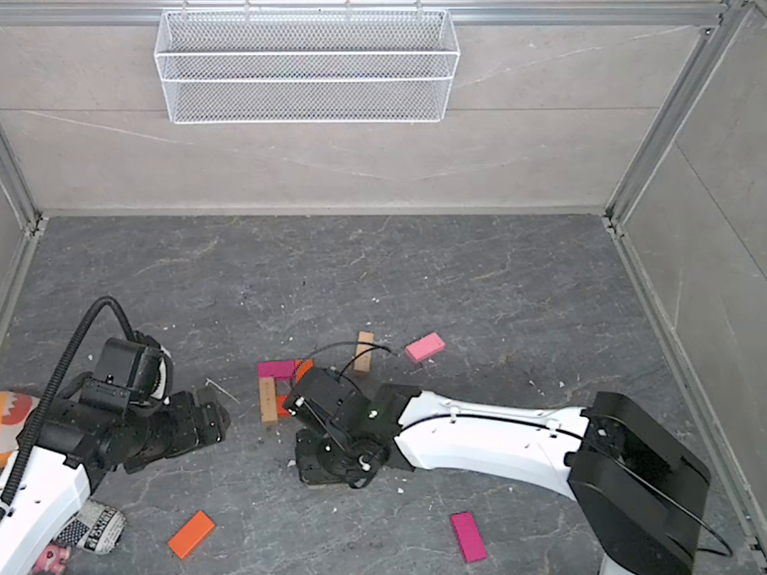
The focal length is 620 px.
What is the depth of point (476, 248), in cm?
118.3
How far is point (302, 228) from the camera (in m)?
1.210
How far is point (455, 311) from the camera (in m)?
1.089
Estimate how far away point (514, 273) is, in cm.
114.1
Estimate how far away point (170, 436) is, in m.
0.696
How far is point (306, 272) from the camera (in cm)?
114.1
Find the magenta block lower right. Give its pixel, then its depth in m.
(473, 550), 0.830 m
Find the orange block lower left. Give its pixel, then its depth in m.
(199, 525), 0.840 m
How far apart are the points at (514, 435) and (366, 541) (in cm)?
39.7
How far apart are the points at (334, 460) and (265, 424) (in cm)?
21.8
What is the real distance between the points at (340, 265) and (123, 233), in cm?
42.7
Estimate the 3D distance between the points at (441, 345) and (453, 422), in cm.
45.7
